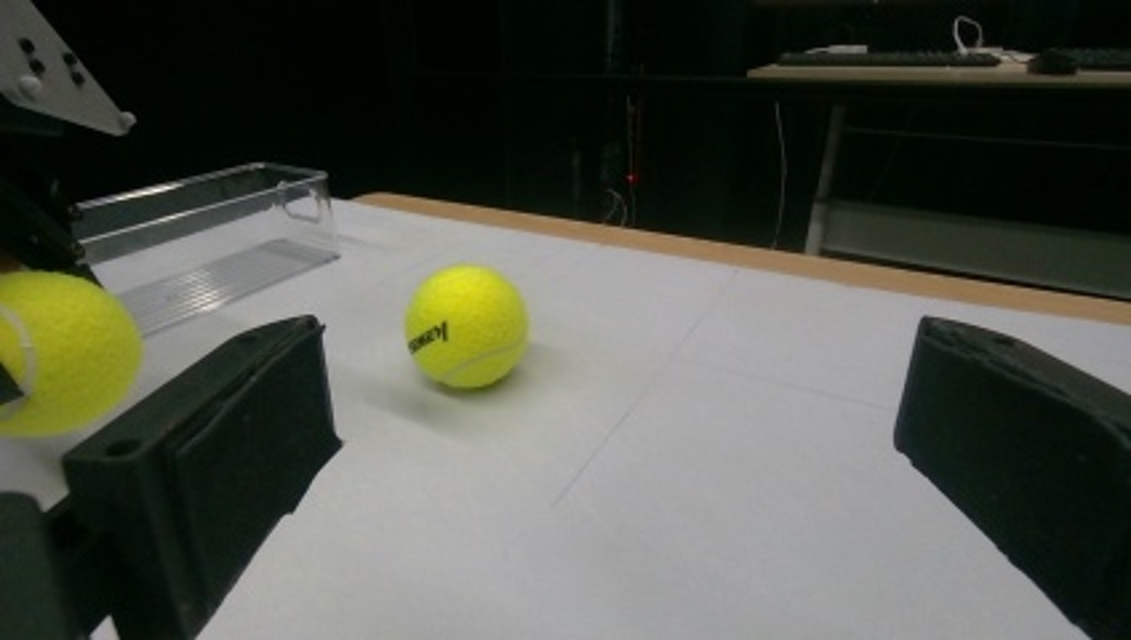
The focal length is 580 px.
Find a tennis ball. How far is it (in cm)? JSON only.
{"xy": [68, 329], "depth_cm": 21.5}
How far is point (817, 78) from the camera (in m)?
0.995
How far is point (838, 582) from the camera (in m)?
0.204
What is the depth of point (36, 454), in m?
0.279
